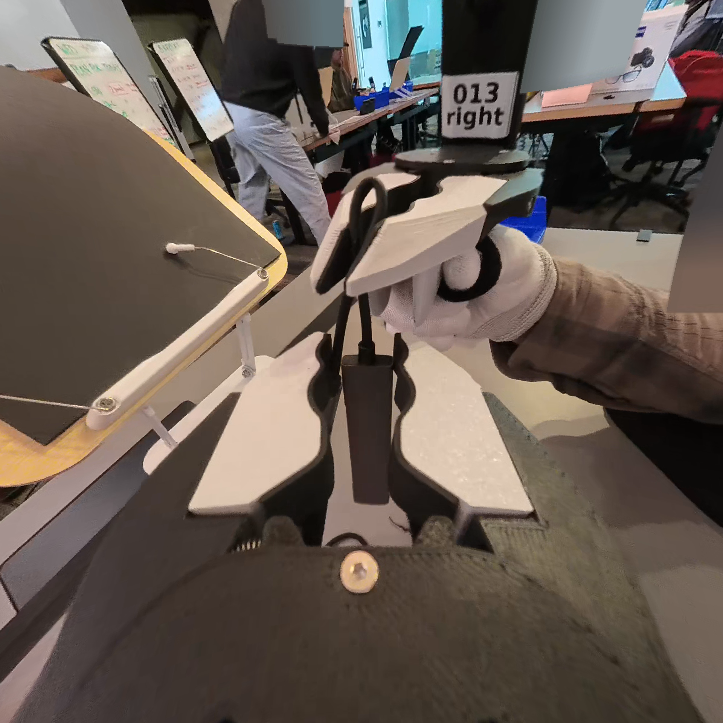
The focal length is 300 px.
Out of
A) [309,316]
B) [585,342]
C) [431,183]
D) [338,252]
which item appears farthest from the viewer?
[309,316]

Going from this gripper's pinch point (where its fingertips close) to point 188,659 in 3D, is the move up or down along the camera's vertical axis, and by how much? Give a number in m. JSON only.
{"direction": "down", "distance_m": 0.051}

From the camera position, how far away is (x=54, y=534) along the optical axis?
35.0 cm

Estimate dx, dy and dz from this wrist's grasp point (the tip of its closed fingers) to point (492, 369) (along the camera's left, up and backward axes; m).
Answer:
(-0.180, -0.022, -0.276)

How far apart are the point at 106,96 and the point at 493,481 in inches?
62.08

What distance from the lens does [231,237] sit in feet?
1.154

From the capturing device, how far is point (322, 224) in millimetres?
2011

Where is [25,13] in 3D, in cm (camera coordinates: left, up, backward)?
(299.5, 310.2, -270.6)

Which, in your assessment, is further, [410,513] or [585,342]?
[585,342]

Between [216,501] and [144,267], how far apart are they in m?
0.311

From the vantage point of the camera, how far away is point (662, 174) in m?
2.437

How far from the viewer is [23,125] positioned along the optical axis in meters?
0.300

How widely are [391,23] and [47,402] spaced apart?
291.42 inches

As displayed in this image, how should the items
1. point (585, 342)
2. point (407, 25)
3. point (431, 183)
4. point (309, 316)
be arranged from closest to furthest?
point (431, 183) → point (585, 342) → point (309, 316) → point (407, 25)

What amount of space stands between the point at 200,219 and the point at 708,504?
0.567 meters

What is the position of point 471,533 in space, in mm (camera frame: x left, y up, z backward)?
(-22, -35, -62)

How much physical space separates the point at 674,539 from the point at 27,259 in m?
0.588

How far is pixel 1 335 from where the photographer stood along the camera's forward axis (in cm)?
22.0

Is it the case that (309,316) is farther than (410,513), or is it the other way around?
(309,316)

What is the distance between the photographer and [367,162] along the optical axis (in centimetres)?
316.1

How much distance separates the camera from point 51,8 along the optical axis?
9.275 ft

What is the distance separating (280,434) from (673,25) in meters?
2.151

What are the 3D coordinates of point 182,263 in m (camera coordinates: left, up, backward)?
(0.182, 0.100, -0.310)

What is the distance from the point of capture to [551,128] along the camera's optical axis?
138.2cm

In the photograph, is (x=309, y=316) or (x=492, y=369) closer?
(x=492, y=369)

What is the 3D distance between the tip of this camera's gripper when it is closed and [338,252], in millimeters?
49

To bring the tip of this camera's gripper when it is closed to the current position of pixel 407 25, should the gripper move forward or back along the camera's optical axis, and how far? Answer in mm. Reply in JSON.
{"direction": "forward", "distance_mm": 4763}
